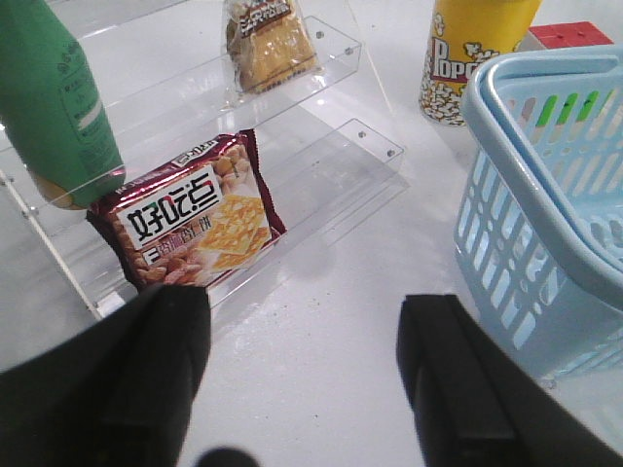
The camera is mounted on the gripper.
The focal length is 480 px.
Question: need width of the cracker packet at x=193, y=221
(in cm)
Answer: Roughly 14 centimeters.

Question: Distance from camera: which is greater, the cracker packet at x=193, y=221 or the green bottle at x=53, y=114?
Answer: It's the cracker packet.

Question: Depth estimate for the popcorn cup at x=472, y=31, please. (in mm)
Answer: 504 millimeters or so.

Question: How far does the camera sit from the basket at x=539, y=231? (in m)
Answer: 0.28 meters from the camera.

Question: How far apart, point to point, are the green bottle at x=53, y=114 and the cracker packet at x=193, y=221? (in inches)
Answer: Looks like 5 inches.

